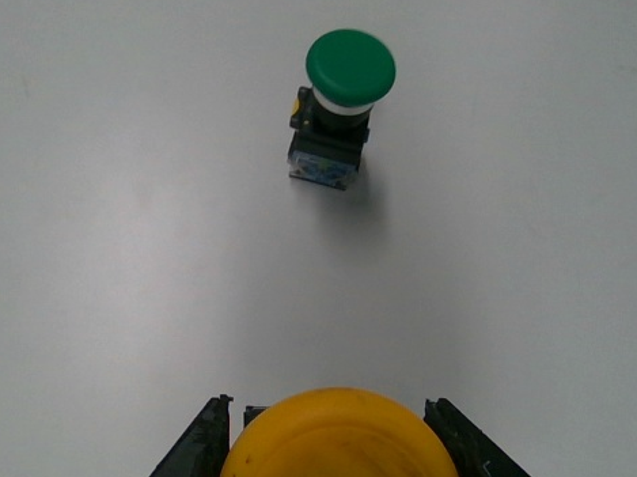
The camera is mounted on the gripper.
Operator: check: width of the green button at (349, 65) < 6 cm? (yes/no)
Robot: Yes.
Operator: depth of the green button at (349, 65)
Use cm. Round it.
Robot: 22 cm.
